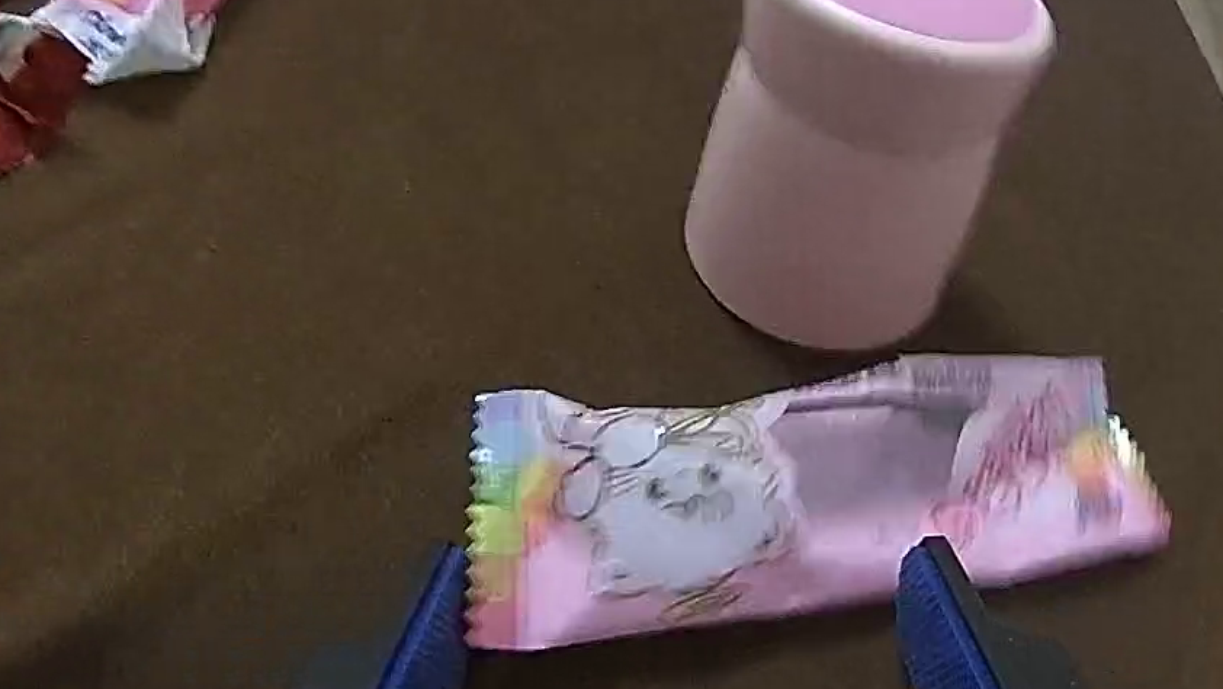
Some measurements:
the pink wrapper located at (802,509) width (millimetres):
33
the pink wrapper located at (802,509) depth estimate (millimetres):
124
